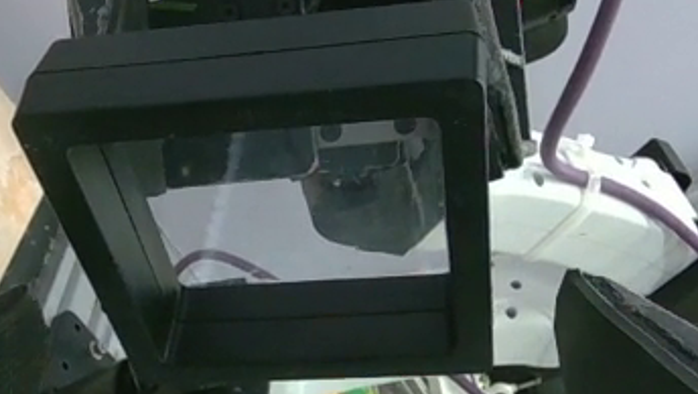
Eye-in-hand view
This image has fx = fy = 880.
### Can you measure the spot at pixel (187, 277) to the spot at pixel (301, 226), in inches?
The direct distance between the spot at pixel (187, 277) and the spot at pixel (301, 226) works out to 1.0 in.

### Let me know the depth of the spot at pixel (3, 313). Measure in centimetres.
Relative to the camera, the spot at pixel (3, 313) sits at a depth of 12.4 cm.

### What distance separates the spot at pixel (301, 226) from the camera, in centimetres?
In camera coordinates, the spot at pixel (301, 226) has a depth of 16.2 cm.

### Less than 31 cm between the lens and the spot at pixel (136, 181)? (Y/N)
Y

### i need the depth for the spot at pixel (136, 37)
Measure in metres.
The spot at pixel (136, 37) is at a depth of 0.132 m.

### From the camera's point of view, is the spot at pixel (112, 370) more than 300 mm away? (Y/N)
Y

